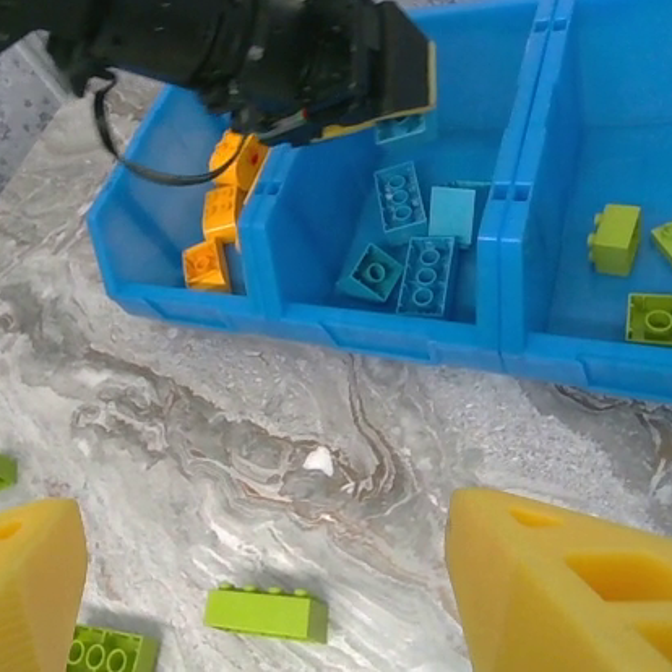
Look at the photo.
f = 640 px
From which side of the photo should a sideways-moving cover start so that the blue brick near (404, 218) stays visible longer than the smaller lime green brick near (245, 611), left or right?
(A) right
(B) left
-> B
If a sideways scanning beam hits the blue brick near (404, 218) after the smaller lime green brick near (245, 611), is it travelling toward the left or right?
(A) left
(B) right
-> B
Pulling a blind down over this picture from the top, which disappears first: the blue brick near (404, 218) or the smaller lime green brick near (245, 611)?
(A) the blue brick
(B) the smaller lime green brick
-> A
